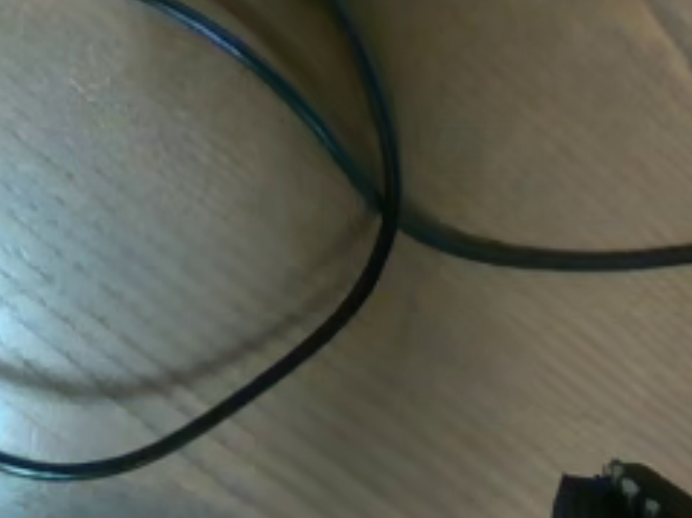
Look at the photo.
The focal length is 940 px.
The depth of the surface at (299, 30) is 25.7 centimeters.
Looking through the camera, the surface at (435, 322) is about 28.7 centimeters away.
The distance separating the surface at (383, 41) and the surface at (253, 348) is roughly 9.5 centimeters.
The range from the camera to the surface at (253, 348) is 27.3 centimeters.
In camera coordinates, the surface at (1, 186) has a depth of 24.3 centimeters.
